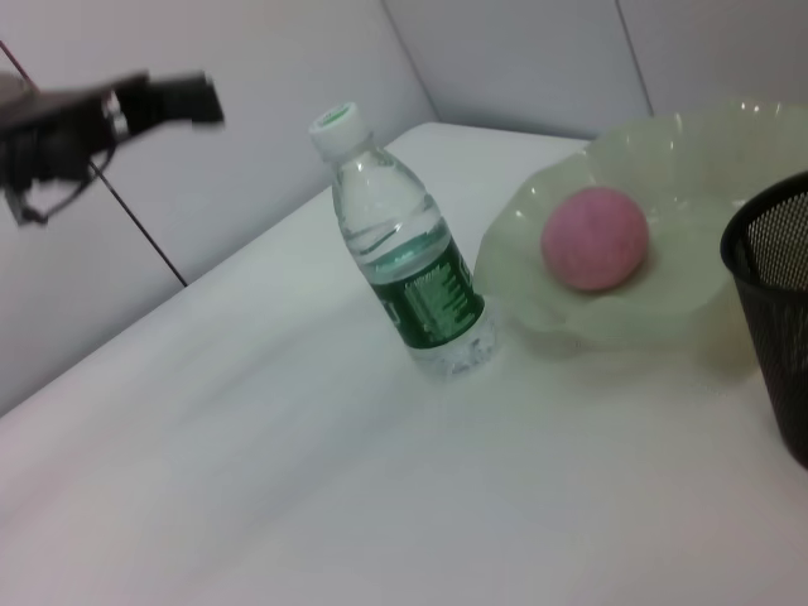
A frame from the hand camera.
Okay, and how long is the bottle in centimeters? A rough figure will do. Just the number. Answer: 18
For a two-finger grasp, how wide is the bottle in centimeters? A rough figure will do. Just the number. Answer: 6
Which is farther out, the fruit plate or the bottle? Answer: fruit plate
